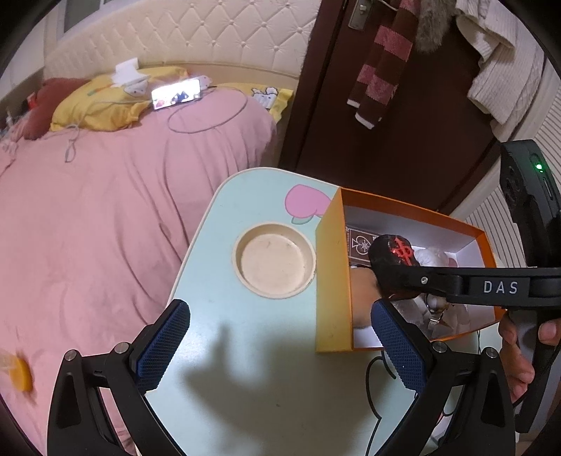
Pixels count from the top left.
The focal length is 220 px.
From the camera's point of view, how much farther is point [210, 278] than point [252, 367]? Give it in m. Just the number.
0.04
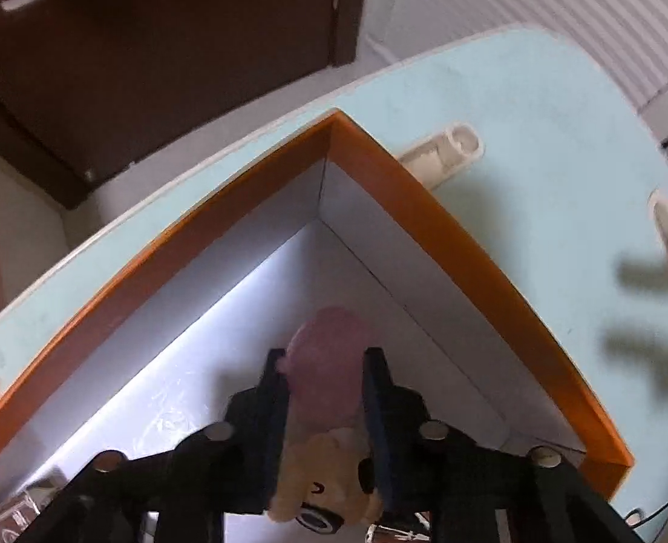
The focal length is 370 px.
From the camera's point of view, how much farther is point [627, 320] than point [164, 263]? Give it in m. Just the number.
0.07
